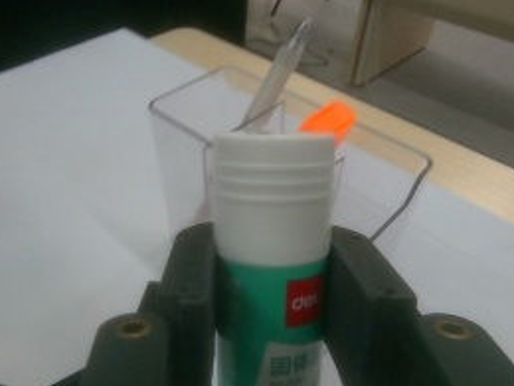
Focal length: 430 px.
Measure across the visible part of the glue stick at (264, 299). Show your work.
Actual span ~ 1.8 cm
Edge pixels: (222, 299), (323, 299)
Apparent span = 323 - 222 = 101 px
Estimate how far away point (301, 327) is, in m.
0.078
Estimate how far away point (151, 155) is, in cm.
35.3
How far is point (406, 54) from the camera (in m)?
1.927
